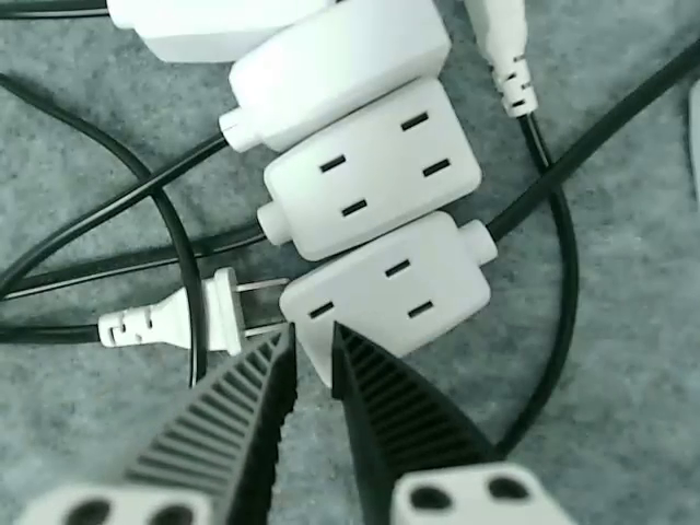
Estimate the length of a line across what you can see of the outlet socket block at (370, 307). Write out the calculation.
Real size ≈ 4.4 cm
Edges: (300, 342), (475, 256)
Size in the image = √((475 - 300)² + (342 - 256)²) = 195 px
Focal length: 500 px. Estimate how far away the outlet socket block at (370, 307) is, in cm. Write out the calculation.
Distance = focal length · real size / size in the image = 500 · 4.4 / 195 = 11.3 cm
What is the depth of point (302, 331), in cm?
11.4
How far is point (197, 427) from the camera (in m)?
0.086
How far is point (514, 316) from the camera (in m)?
0.123
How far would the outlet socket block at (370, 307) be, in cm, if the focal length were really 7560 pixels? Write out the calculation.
Distance = focal length · real size / size in the image = 7560 · 4.4 / 195 = 170.6 cm
